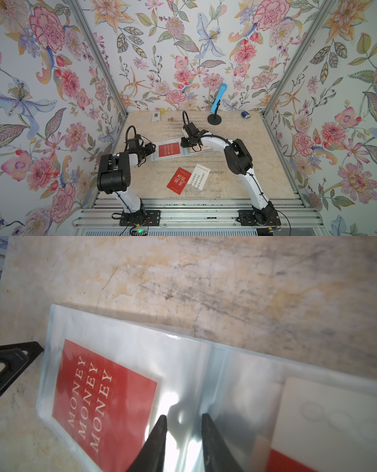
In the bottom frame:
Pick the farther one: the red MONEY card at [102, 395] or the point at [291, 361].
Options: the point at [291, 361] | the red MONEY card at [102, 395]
the red MONEY card at [102, 395]

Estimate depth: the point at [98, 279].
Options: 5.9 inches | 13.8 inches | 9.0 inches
5.9 inches

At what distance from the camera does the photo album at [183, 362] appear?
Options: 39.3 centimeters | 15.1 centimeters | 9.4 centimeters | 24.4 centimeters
9.4 centimeters

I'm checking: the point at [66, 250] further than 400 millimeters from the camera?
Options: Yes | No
No

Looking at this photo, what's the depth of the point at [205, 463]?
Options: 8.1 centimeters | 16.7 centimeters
8.1 centimeters

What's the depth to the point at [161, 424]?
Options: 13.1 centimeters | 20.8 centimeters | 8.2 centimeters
8.2 centimeters

